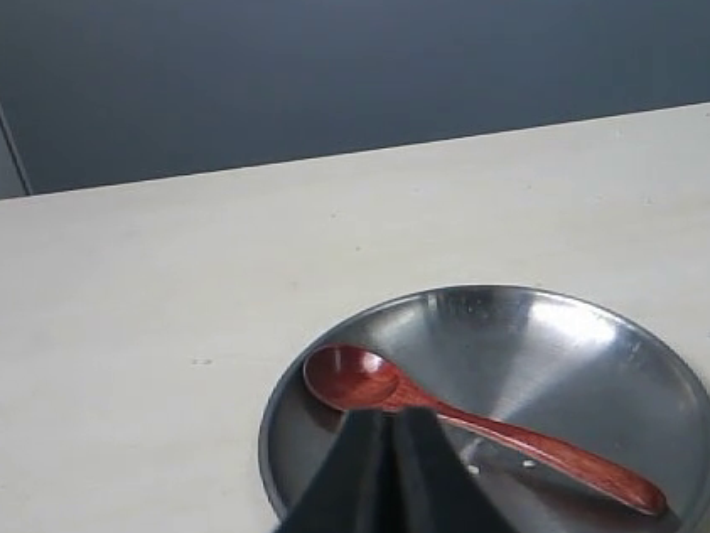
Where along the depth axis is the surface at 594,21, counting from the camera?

85.0 cm

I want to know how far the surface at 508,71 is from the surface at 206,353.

54.3 cm

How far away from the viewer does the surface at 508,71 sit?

87.5 cm

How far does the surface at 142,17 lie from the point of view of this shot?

83.6 cm

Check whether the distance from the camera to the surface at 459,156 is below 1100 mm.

Yes

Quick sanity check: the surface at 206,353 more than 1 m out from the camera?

No

